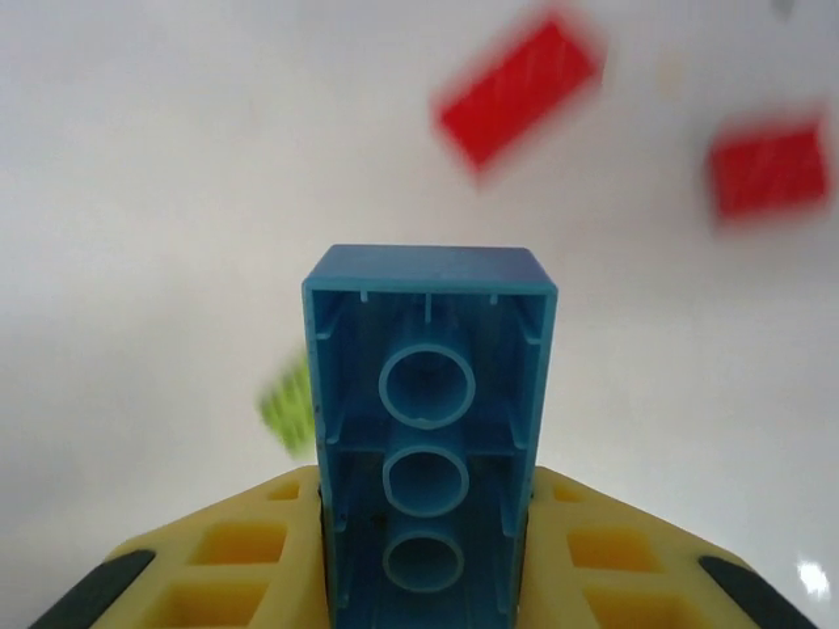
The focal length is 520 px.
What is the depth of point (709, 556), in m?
0.063
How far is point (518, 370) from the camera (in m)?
0.076
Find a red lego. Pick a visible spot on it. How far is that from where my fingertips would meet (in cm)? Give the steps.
Where the fingertips would meet: pixel (424, 498), depth ~ 9.4 cm
Red lego: pixel (526, 81), depth ~ 19.7 cm
Forward = object depth - fingertip depth = 19.7 - 9.4 = 10.3 cm
Right of the fingertips ~ 4.1 cm
Down from the fingertips ~ -12.3 cm
Total distance = sqrt(forward**2 + right**2 + down**2) = sqrt(10.3**2 + 4.1**2 + (-12.3)**2) = 16.6 cm
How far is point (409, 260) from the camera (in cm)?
7.5
